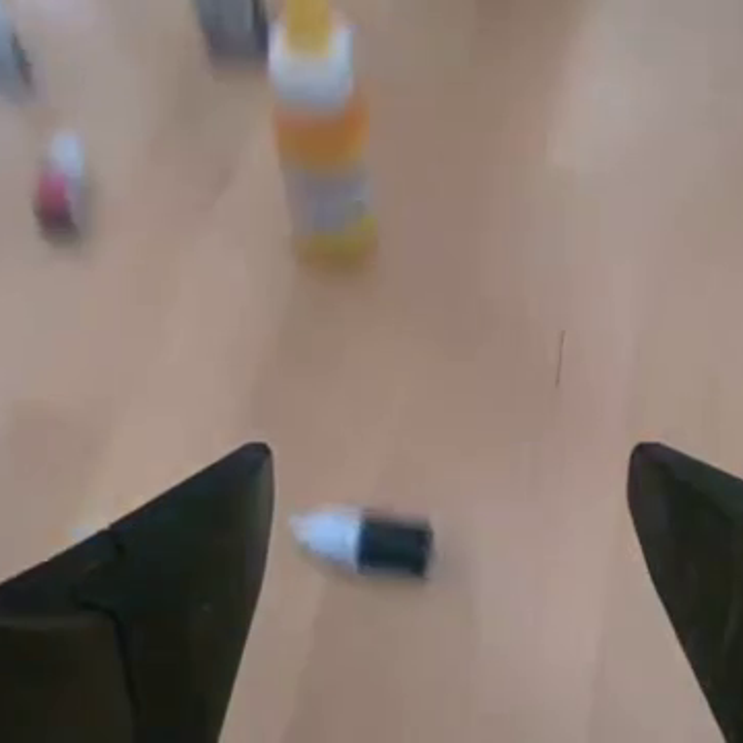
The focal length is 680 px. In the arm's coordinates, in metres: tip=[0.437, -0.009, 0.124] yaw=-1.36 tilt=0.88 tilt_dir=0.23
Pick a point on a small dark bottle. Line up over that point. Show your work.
Small dark bottle: at (368, 541)
Spot straight below the gripper: (418, 622)
Offset right in the picture: about -0.016 m
Offset up in the picture: about 0.023 m
Picture right, in the arm's axes = (cos(yaw), sin(yaw)) = (cos(-1.36), sin(-1.36)) = (0.209, -0.978)
Picture up, in the arm's axes = (-sin(yaw), cos(yaw)) = (0.978, 0.209)
Move = offset right * picture right + offset up * picture up = -0.016 * (0.209, -0.978) + 0.023 * (0.978, 0.209) = (0.019, 0.020) m
New position = tip + move = (0.437, -0.009) + (0.019, 0.020) = (0.456, 0.011) m
Distance to move = sqrt(0.019^2 + 0.020^2) = 0.028 m
Lined up already (within 0.02 m)? 0.028 >= 0.02, so no
